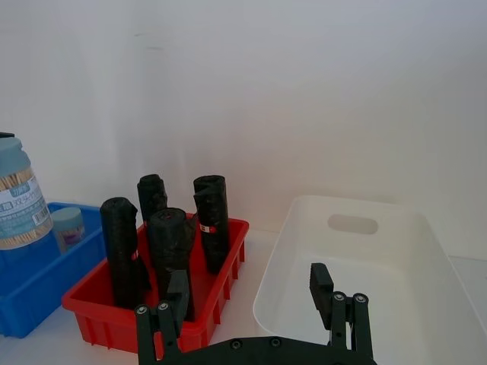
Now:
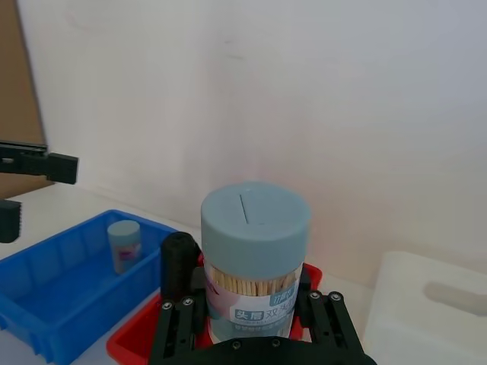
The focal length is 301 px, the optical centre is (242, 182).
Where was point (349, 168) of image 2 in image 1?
[262, 134]
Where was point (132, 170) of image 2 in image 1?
[66, 166]
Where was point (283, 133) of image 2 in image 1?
[203, 111]
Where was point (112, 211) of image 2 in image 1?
[51, 203]
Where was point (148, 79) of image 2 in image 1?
[70, 74]
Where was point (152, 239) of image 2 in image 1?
[95, 222]
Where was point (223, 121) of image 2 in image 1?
[149, 106]
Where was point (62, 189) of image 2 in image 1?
out of view
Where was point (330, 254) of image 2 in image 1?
[258, 211]
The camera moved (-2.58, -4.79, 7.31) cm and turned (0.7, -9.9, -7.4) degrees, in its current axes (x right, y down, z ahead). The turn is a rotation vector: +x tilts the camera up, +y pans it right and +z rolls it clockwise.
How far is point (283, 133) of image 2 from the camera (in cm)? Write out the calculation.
Same point in image 1: (203, 111)
Lens distortion: small
With the camera's turn undone = (203, 111) rotated by (-0.7, 9.9, 7.4) degrees = (264, 114)
Parallax in x = 264 - 283 = -19 px
Pixels from centre = 264 - 242 = 22 px
Depth = (focal length * move right - pixels from centre * move ahead) / parallax = (301 * (-2.58) - 22 * 7.31) / (-19) = (-776.58 - 160.82) / (-19) = -937.4 / (-19) = 49.3 cm
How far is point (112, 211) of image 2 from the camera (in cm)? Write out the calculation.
Same point in image 1: (51, 203)
Lens distortion: small
With the camera's turn undone = (51, 203) rotated by (-0.7, 9.9, 7.4) degrees = (116, 185)
Parallax in y = 185 - 211 = -26 px
Pixels from centre = 185 - 182 = 3 px
Depth = (focal length * move down - pixels from centre * move ahead) / parallax = (301 * (-4.79) - 3 * 7.31) / (-26) = (-1441.79 - 21.93) / (-26) = -1463.72 / (-26) = 56.3 cm
